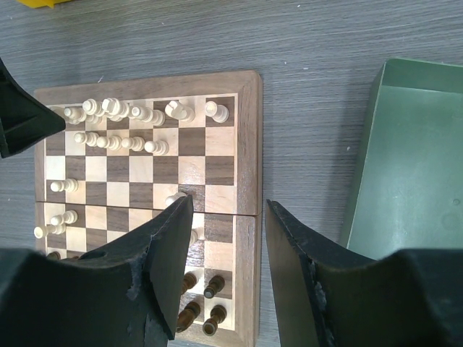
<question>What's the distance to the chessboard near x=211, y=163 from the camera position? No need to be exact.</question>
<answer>288 mm</answer>
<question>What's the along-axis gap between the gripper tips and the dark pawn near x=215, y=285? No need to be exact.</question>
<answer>12 mm</answer>
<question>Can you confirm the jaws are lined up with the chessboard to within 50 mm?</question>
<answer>no</answer>
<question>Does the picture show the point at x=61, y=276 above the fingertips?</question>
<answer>no</answer>
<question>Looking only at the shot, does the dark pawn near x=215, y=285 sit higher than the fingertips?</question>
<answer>no</answer>
